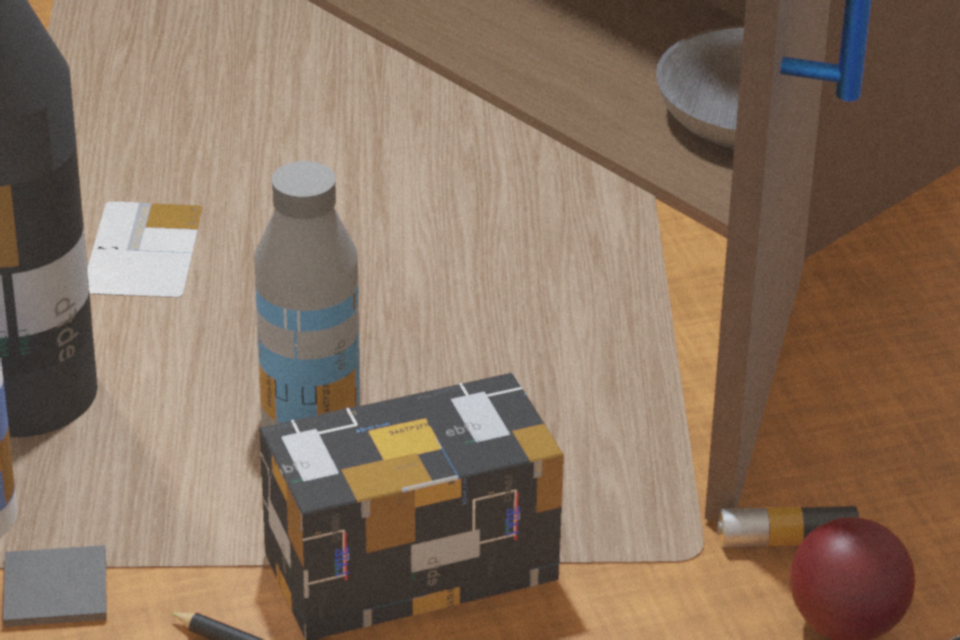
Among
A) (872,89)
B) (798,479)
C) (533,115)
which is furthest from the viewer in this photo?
(533,115)

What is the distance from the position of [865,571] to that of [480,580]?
6.99 inches

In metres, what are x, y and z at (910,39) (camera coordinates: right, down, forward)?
(0.231, -0.151, 1.488)

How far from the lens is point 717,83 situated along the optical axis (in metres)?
1.627

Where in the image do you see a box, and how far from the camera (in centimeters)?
(411,504), 123.7 centimeters

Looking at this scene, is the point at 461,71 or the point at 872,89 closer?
the point at 872,89

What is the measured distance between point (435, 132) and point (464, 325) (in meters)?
0.187

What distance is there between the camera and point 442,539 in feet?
4.123

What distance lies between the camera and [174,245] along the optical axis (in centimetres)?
151.2

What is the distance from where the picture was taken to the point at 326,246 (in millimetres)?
1310

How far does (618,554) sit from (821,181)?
28.0 cm

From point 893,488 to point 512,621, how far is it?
0.694ft

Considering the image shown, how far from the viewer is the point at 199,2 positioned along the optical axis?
5.652 feet

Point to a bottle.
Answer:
(306, 300)

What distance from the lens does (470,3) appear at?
1711 millimetres

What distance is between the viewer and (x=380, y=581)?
49.52 inches

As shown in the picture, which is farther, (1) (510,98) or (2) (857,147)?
(1) (510,98)

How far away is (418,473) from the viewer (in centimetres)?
124.0

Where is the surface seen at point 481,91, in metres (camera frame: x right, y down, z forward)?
(0.001, -0.135, 1.634)
